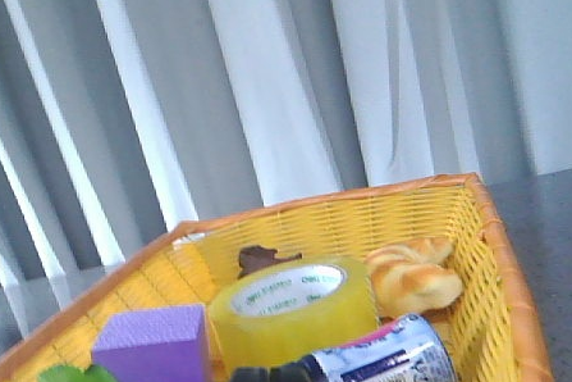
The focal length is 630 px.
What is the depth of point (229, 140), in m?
0.761
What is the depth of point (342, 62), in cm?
70.6
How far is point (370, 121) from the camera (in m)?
0.711
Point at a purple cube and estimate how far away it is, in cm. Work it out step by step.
Location: (152, 350)
Edges: (94, 362), (207, 351)
Size in the image = √((207 - 94)² + (362 - 351)²) = 114 px
Real size ≈ 6.2 cm
Distance from the camera = focal length × real size / size in the image = 630 × 6.2 / 114 = 34.3 cm
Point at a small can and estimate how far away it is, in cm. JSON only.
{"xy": [397, 369], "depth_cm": 30.2}
